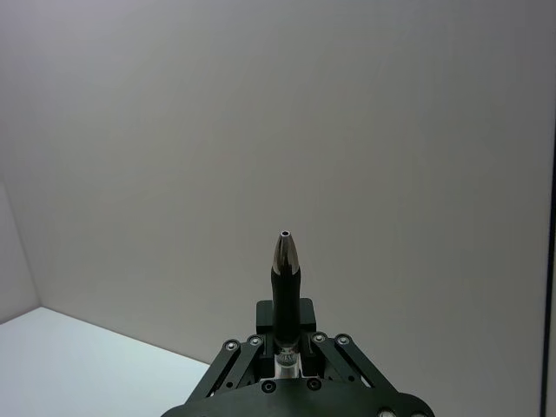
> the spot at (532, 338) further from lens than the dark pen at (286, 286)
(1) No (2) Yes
2
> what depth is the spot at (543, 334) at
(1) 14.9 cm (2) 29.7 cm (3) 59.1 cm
2
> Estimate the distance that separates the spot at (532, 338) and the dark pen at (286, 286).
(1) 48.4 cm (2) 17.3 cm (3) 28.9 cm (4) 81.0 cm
3
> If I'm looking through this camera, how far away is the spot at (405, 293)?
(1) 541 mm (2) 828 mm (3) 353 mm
3
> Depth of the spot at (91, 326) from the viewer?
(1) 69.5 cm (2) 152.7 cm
1
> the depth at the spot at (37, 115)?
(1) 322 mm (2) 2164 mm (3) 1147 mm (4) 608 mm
4
